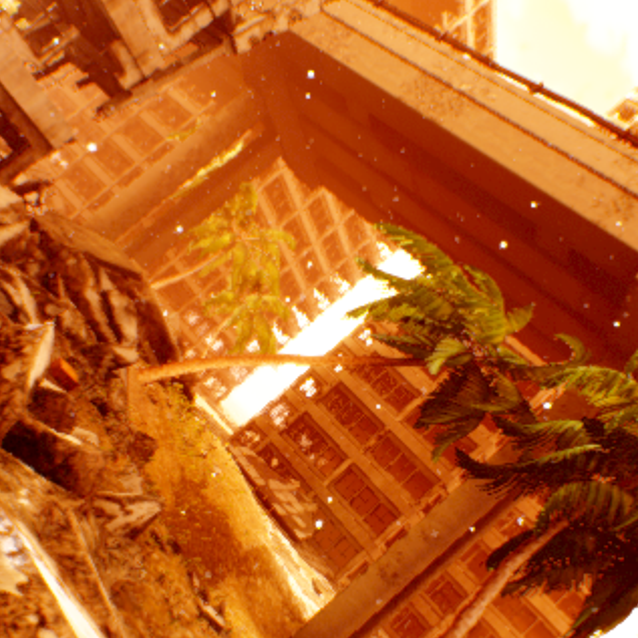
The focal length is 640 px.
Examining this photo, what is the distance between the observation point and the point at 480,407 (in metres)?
15.9

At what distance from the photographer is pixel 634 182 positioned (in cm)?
2288

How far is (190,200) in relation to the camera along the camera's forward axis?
1512 inches

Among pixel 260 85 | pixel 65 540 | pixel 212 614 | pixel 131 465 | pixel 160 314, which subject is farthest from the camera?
pixel 260 85

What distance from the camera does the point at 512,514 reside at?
43.1m

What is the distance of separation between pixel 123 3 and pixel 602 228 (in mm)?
16008

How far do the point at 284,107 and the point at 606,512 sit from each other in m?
30.2

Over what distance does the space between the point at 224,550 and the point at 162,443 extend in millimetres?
5448

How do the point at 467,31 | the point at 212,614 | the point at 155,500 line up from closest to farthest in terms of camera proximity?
the point at 155,500 → the point at 212,614 → the point at 467,31

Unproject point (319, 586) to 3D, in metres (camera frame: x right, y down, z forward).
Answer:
(-0.02, 12.93, 29.23)

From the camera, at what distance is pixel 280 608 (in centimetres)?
2306

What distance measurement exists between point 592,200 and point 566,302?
5.58 metres

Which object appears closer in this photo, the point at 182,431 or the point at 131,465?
the point at 131,465

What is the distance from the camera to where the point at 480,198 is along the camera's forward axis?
2917 cm

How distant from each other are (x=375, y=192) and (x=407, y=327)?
19278 mm

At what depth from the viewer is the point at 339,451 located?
3937cm

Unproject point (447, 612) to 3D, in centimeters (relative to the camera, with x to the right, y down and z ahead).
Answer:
(792, 1813, 3711)

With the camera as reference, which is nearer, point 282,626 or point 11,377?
point 11,377

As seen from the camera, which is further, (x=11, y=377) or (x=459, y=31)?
(x=459, y=31)

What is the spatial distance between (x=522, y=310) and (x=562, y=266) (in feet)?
29.2

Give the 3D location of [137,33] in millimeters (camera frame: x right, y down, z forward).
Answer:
(-4500, -6859, 17443)

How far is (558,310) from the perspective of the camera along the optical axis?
2853cm

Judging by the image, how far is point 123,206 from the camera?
3538cm
